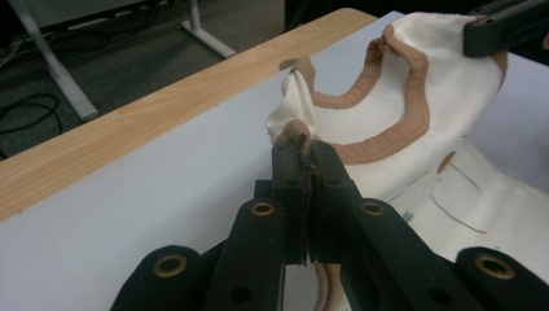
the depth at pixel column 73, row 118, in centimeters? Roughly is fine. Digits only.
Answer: 121
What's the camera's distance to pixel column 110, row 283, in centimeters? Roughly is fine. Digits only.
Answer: 19
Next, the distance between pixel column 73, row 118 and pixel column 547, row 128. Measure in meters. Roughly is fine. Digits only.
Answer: 1.49
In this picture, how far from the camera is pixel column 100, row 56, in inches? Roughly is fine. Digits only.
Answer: 60
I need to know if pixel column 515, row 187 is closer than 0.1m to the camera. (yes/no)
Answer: no
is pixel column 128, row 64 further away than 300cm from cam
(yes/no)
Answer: no
